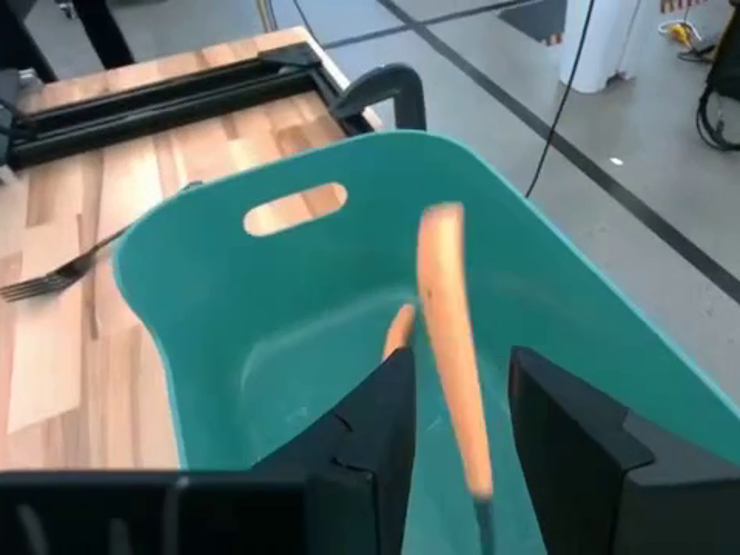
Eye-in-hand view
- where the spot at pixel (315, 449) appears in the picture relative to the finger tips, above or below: Below
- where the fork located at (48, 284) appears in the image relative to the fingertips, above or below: Above
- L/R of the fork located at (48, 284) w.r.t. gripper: Left
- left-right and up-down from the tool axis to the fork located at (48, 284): 29 cm left and 8 cm down
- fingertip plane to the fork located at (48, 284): 26 cm
